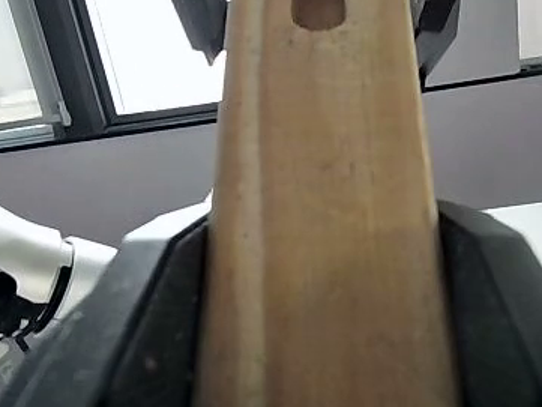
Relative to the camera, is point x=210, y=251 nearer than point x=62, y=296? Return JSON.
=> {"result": true}
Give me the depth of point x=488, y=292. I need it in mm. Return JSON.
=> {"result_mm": 61}
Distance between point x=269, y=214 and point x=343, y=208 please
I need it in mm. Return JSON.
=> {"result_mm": 13}
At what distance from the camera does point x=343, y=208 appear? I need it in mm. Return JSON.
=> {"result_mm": 78}
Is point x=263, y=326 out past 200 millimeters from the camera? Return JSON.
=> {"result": false}
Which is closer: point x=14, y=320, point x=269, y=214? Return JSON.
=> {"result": "point x=269, y=214"}
